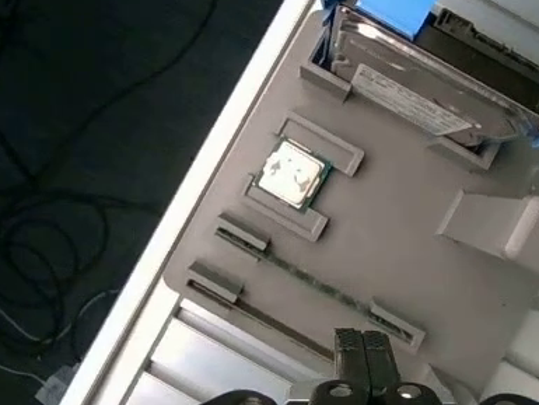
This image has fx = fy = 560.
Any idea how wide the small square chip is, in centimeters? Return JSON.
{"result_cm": 3.7}
